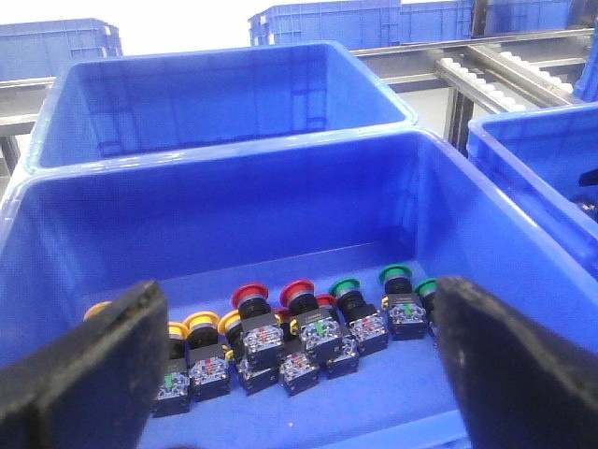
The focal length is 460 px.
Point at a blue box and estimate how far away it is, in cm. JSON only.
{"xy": [38, 49], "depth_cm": 129.9}
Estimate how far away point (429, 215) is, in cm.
51.8
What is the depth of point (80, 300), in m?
0.502
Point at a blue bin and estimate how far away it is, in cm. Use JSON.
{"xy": [115, 111], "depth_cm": 73.2}
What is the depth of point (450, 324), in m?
0.095
